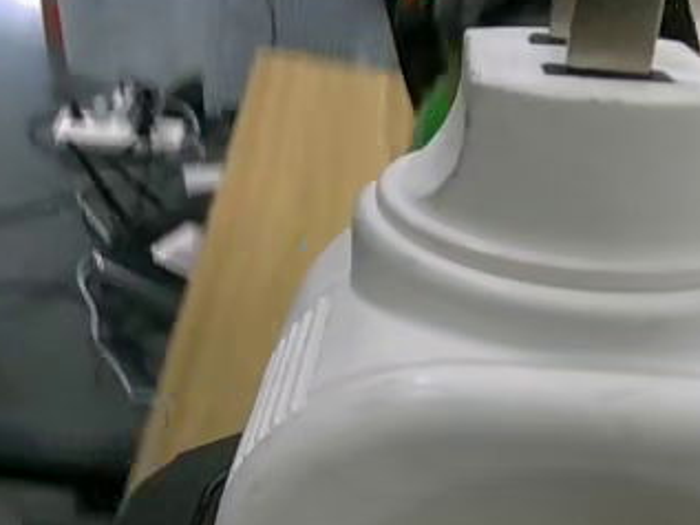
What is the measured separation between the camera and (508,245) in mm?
65

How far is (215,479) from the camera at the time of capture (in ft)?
0.272

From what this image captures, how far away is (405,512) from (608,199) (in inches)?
1.09

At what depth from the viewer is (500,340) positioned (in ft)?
0.211

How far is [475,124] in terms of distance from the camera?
67 millimetres

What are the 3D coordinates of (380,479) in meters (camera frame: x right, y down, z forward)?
(0.002, 0.016, 0.061)

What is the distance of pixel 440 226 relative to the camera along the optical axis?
0.224 ft

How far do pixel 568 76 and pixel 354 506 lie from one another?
39 millimetres

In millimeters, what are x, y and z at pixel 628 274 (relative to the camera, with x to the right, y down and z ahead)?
(21, 1, 63)

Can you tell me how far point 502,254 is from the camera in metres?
0.065

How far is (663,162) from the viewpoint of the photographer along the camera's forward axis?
0.204 feet

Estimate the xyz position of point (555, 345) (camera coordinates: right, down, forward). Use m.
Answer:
(0.015, 0.006, 0.063)

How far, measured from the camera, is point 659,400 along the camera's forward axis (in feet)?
0.195

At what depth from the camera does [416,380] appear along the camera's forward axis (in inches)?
2.40

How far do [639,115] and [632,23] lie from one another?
1.4cm
